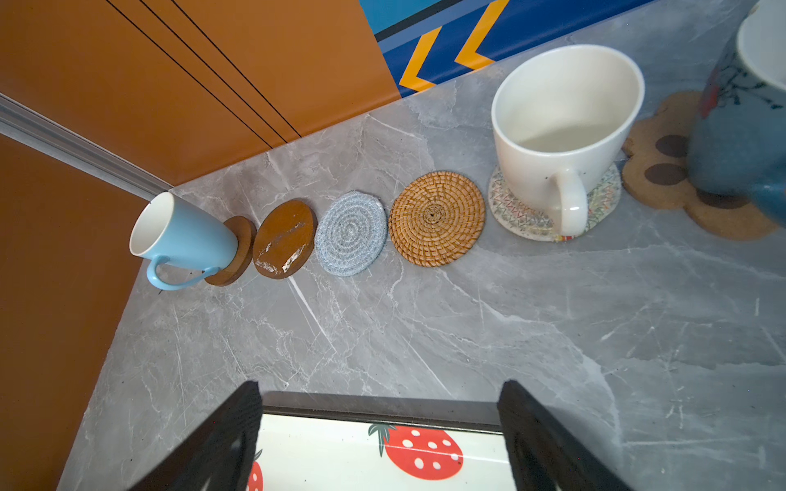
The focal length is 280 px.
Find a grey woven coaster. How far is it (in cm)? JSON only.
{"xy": [350, 237], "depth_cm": 34.2}
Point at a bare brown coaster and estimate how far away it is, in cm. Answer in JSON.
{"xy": [287, 229], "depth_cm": 38.9}
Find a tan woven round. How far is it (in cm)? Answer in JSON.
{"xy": [438, 213], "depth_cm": 30.3}
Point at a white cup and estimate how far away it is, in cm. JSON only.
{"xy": [566, 104], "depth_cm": 21.1}
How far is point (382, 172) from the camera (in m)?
0.368
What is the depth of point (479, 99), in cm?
34.2
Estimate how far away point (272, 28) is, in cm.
35.2
